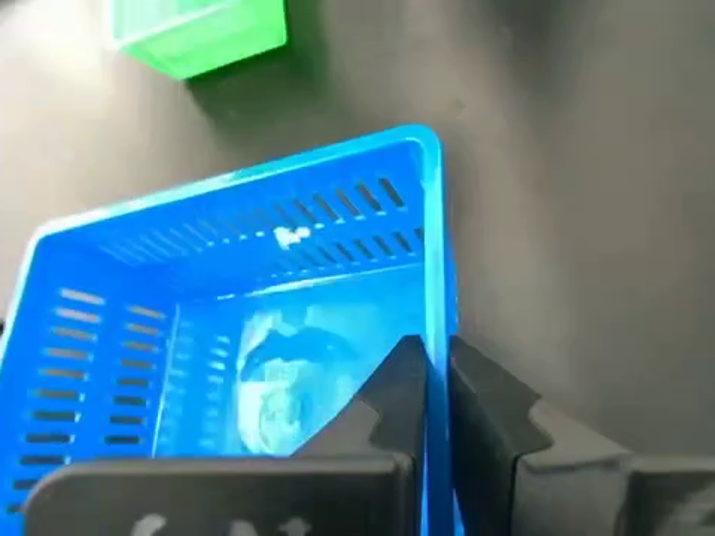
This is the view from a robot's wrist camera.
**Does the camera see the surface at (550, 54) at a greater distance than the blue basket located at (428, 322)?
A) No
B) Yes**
B

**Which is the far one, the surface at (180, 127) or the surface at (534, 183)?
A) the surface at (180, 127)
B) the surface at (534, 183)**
A

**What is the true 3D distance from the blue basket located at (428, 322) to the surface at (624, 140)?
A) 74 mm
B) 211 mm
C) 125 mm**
B

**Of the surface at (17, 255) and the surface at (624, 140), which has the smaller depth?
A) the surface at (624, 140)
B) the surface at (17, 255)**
A

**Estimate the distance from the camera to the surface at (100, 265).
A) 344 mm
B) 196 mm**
B

